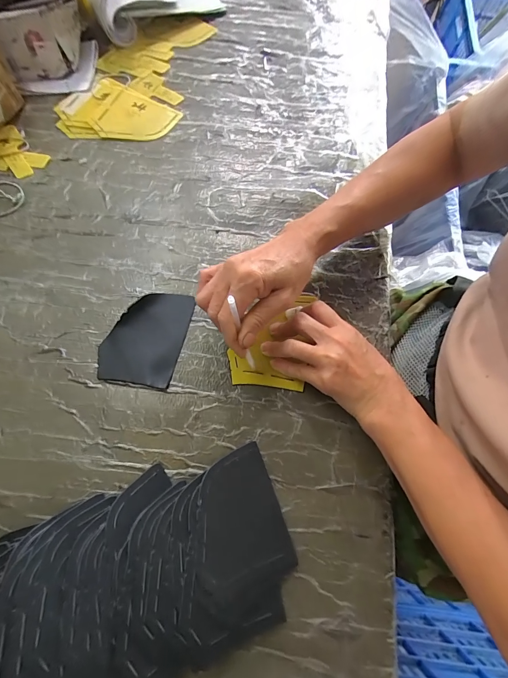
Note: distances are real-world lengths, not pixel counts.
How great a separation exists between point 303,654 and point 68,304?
411 mm

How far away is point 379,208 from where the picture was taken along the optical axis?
316mm

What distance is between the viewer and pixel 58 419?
0.321m

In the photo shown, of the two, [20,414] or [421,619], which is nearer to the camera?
[20,414]

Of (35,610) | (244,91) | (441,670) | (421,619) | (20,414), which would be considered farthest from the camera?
(421,619)

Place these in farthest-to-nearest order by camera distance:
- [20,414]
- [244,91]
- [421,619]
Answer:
[421,619] > [244,91] > [20,414]

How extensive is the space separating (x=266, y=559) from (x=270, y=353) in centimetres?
18.9

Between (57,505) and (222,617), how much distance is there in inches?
7.18

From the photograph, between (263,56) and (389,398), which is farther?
(263,56)

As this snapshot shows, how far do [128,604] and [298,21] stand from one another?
0.782 meters

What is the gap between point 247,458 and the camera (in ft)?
1.020

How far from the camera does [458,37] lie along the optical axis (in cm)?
83.8

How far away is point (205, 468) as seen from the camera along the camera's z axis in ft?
1.019

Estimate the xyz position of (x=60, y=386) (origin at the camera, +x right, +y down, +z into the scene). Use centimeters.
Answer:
(-20.7, 5.1, 33.1)

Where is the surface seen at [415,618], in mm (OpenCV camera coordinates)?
(332, 577, 651)

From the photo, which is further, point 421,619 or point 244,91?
point 421,619

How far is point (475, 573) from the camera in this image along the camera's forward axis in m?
0.215

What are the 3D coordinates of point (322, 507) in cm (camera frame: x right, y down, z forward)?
(6.5, 16.2, 30.3)

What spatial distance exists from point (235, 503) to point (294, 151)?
432mm

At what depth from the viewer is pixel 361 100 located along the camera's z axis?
0.453 metres

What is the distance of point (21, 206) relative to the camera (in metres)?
0.390

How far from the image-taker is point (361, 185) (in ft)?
1.027

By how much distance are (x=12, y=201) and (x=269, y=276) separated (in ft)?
1.174
